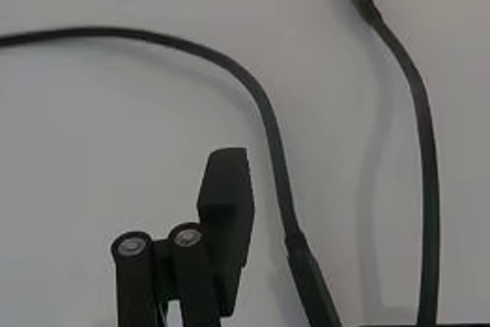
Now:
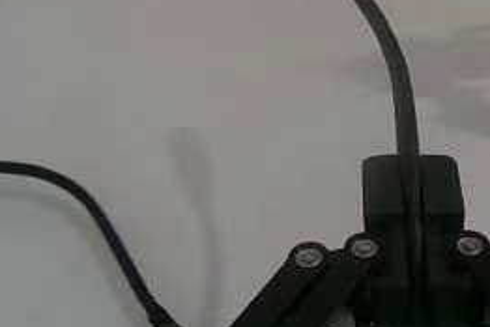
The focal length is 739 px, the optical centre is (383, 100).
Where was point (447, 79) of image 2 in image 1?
out of view
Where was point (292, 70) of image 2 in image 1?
out of view
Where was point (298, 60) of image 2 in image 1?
out of view
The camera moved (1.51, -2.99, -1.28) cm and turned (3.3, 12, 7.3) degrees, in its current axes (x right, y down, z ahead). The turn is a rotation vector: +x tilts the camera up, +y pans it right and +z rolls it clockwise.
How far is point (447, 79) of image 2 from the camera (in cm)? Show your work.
In image 1: out of view, so can't triangulate
Depth ≈ 35.9 cm
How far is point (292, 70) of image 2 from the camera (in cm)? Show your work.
In image 1: out of view, so can't triangulate
Depth ≈ 36.6 cm
